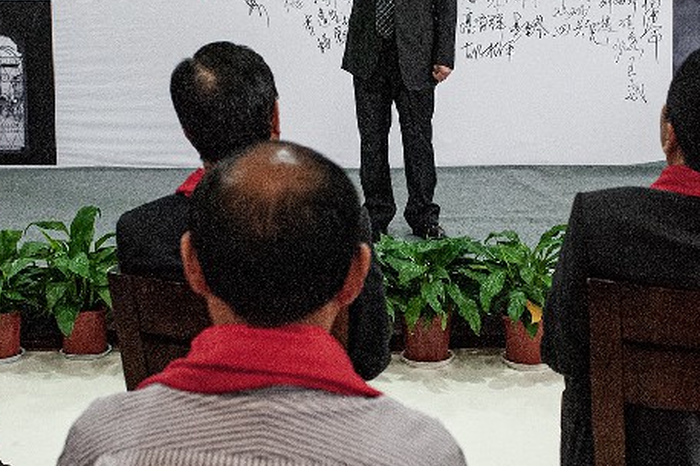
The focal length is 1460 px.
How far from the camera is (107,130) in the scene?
23.0ft

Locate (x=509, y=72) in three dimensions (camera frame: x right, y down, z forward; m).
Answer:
(0.76, -0.77, 6.98)

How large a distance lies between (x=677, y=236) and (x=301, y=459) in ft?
3.36

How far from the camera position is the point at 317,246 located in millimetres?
1374

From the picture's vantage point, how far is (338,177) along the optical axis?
1434 mm

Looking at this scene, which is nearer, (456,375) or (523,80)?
(456,375)

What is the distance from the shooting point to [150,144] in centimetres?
705

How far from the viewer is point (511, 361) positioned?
395cm

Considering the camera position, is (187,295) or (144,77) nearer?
(187,295)

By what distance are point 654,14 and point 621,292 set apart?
17.4 feet

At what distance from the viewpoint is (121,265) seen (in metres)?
2.28

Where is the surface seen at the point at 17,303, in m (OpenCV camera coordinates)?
(-0.93, 0.20, 4.11)

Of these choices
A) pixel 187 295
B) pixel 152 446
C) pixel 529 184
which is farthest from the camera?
pixel 529 184

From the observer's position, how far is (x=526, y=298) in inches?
156

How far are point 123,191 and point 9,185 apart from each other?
53cm

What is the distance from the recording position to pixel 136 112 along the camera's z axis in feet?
23.1

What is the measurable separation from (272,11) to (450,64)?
217cm

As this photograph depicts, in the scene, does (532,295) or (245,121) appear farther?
(532,295)

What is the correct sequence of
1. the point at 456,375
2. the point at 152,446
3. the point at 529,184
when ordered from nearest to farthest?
the point at 152,446
the point at 456,375
the point at 529,184

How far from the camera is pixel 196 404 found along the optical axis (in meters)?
1.23

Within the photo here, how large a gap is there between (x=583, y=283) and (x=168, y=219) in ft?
2.07

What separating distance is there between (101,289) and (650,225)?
7.56 ft

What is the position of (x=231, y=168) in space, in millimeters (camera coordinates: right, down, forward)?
(-113, -61, 1399)
